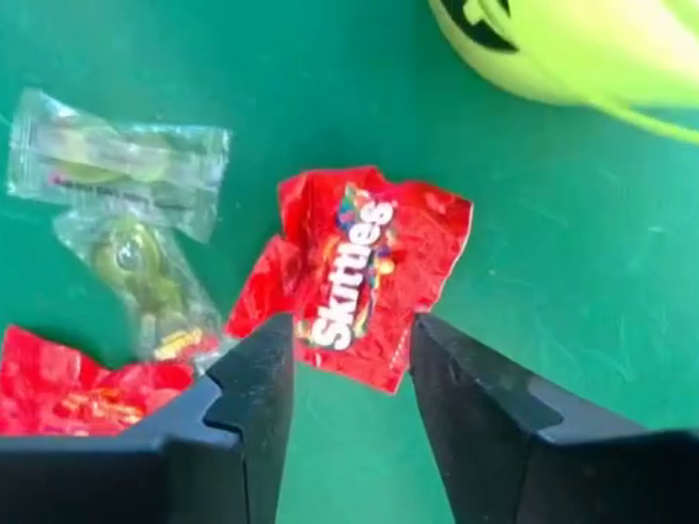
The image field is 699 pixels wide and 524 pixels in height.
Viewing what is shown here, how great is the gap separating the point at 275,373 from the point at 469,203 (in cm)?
11.8

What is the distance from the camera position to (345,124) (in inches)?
6.71

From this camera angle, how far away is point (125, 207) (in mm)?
168

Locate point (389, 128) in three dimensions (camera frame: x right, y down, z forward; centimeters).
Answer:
(1.4, -4.8, 17.2)

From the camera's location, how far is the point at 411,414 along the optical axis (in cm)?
19.5

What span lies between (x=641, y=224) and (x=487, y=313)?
6.7cm

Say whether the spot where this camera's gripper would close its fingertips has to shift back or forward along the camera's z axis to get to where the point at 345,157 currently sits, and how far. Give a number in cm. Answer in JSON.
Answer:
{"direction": "forward", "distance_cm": 6.3}

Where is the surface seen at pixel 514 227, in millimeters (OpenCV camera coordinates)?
(62, -13, 183)

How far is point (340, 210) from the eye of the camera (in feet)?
0.544

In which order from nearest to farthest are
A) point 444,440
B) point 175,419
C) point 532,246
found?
point 175,419 < point 444,440 < point 532,246

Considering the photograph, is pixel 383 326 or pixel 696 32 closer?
pixel 696 32

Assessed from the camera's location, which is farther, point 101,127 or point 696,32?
point 101,127

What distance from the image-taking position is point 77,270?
0.173m

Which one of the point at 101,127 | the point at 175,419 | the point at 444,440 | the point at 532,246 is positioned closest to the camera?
the point at 175,419

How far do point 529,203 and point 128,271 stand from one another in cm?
15.2

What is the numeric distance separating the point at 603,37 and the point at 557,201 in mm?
101

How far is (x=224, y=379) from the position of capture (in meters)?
0.072

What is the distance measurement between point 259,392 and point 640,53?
0.282ft

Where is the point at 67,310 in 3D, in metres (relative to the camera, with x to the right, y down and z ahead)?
(-0.109, 0.019, 0.176)

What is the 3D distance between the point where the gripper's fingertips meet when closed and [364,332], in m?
0.068

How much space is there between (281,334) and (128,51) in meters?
0.128

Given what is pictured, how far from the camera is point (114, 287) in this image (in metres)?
0.174

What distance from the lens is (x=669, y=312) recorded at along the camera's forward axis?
0.194 m

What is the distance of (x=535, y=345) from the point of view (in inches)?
7.60

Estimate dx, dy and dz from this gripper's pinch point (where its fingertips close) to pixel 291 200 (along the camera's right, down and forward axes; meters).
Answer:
(-0.023, -0.039, 0.054)

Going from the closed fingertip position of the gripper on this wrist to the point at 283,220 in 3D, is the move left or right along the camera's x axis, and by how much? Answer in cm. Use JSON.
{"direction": "left", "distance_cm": 2.7}

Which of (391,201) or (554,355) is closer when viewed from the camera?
(391,201)
